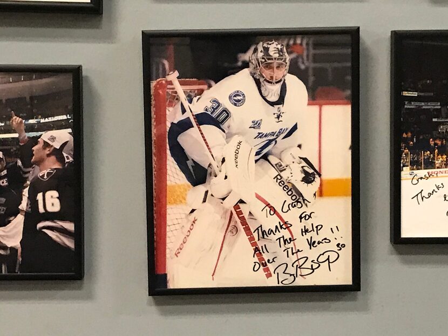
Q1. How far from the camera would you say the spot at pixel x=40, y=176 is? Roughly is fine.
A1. 668 mm

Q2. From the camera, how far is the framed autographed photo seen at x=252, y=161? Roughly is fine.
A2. 672 mm

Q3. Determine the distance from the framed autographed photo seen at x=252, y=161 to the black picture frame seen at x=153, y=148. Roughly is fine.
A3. 104 mm

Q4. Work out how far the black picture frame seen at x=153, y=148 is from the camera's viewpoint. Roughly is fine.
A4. 668 mm

